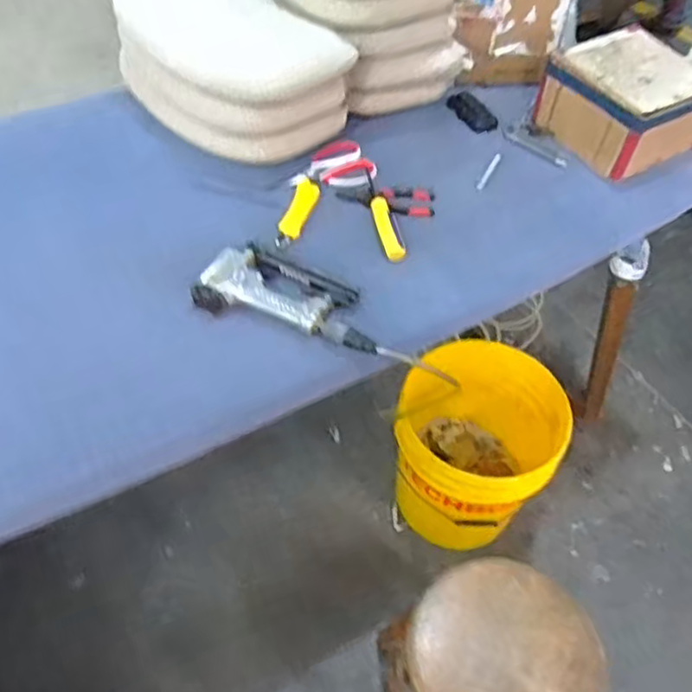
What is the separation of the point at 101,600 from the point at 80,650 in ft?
0.325

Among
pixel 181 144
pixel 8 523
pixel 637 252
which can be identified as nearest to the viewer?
pixel 8 523

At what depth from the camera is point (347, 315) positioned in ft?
3.040

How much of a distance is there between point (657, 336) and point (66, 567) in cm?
163.4

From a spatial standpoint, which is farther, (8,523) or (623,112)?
(623,112)

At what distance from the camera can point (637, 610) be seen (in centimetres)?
145.9

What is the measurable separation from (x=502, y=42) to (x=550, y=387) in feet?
2.183

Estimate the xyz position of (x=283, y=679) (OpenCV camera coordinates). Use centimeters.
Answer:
(-12.4, 65.7, 133.9)

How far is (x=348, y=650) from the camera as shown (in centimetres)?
137.2

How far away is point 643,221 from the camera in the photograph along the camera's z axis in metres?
1.193

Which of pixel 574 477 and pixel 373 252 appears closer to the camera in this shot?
pixel 373 252

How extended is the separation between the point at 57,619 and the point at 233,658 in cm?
37.1

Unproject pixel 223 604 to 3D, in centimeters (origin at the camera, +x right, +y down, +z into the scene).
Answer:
(-25.7, 54.2, 142.6)

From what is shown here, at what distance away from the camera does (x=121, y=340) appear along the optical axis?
917 mm

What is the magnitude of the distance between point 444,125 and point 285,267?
48.9 cm

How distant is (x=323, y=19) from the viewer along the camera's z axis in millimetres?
1116

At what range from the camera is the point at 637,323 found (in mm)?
1955

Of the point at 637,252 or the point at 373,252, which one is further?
the point at 637,252

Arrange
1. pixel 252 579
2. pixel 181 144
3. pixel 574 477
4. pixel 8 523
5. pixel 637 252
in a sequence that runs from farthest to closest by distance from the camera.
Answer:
pixel 574 477 > pixel 252 579 > pixel 637 252 > pixel 181 144 > pixel 8 523

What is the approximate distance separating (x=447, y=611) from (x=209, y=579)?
66.2 centimetres

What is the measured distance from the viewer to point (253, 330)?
0.935 meters

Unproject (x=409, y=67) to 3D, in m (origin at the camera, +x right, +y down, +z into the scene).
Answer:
(0.110, -0.482, 1.176)

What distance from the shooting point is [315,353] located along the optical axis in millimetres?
905
